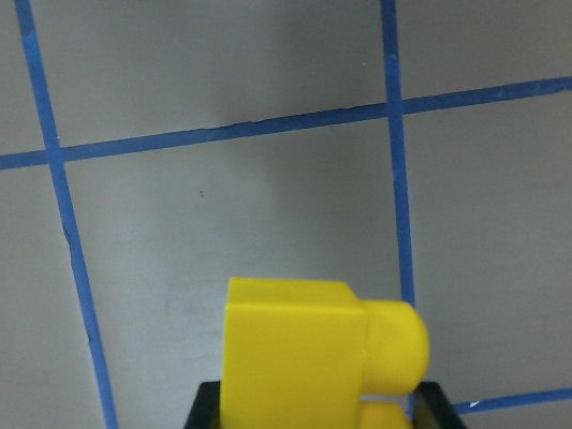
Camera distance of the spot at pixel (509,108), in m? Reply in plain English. That's 0.353 metres.
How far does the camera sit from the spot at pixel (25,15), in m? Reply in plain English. The depth is 0.334 metres.
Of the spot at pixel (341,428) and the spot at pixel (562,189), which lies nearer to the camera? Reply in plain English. I'd say the spot at pixel (341,428).
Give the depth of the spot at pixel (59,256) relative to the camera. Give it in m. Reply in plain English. It's about 0.365 metres away.
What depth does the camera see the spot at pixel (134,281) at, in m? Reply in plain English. Looks like 0.370 metres.
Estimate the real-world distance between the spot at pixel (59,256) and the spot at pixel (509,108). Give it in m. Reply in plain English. approx 0.341 metres
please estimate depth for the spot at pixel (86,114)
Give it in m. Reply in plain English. About 0.346 metres.
